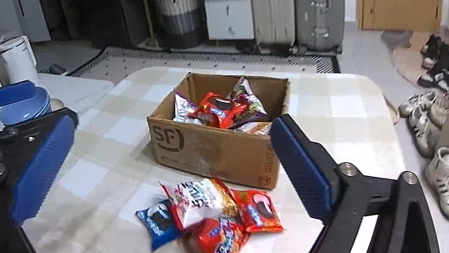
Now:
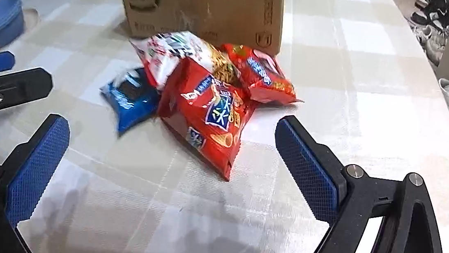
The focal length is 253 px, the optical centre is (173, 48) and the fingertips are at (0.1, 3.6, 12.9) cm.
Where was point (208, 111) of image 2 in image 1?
[216, 247]
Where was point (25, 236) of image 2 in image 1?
out of view
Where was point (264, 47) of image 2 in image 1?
[264, 184]
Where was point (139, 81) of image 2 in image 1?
[167, 213]
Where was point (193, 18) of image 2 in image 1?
[209, 162]
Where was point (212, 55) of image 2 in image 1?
[222, 201]
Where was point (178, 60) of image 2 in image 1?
[199, 214]
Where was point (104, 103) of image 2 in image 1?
[139, 223]
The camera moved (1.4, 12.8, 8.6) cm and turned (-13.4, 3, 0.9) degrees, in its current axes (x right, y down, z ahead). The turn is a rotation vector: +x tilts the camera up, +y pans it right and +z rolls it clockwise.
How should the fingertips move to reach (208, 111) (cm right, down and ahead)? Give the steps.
Match in image 1: (216, 247)
Lens distortion: too large to triangulate
Depth by eye ≈ 19.7 cm
Right of the camera ≈ 2.8 cm
Down from the camera ≈ 5.1 cm
From the fingertips = (right, down, depth) - fingertips = (2.8, 5.1, 19.7) - (0.1, 3.6, 12.9) = (2.7, 1.5, 6.8) cm
Would the fingertips close on that exact spot? no
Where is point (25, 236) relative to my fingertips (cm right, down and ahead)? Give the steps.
Match in image 1: out of view, so can't triangulate
Depth by eye ≈ 15.8 cm
Right of the camera ≈ -14.1 cm
Down from the camera ≈ 17.8 cm
From the fingertips = (right, down, depth) - fingertips = (-14.1, 17.8, 15.8) - (0.1, 3.6, 12.9) = (-14.2, 14.2, 2.9) cm
Would the fingertips close on that exact spot? no
